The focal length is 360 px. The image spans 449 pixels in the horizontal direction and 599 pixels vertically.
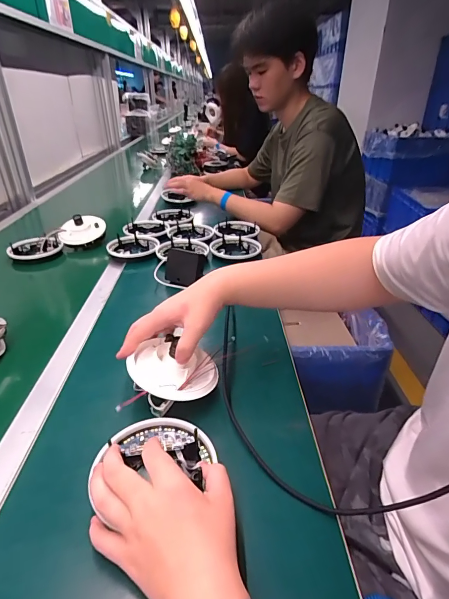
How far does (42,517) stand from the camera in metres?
0.36

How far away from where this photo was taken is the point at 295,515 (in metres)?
0.37

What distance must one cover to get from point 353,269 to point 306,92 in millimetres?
837

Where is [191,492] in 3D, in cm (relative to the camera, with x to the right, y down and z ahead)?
(-2.9, 16.8, 31.2)

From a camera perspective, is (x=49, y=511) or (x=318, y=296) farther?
(x=318, y=296)

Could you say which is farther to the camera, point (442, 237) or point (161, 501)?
point (442, 237)

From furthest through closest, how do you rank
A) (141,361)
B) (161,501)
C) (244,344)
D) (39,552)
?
1. (244,344)
2. (141,361)
3. (39,552)
4. (161,501)

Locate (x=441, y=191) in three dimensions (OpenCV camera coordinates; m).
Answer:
(1.282, -0.637, 2.108)

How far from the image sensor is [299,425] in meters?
0.46

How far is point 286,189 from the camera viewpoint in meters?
1.05

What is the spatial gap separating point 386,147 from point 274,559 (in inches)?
95.21

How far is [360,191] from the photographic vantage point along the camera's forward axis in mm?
1167

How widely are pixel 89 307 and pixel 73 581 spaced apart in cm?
46.8

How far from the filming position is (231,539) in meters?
0.30

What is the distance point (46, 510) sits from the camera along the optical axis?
0.37 m

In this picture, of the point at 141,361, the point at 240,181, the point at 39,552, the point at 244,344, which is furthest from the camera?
the point at 240,181

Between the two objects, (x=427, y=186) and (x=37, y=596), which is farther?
(x=427, y=186)

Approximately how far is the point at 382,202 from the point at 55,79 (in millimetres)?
2069

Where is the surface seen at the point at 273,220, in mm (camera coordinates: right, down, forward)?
(154, -247, 1122)

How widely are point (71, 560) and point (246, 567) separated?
161 mm

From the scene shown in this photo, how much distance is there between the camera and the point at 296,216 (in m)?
1.11

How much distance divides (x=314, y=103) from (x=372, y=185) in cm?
147.7

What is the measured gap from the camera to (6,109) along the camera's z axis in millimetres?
1296
